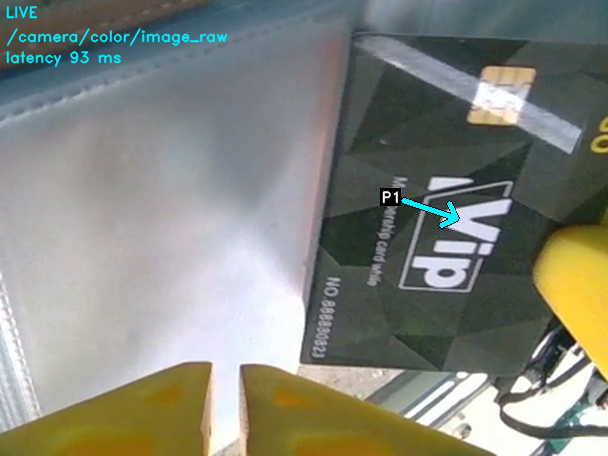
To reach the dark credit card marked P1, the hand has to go right.
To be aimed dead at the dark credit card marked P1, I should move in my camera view up.
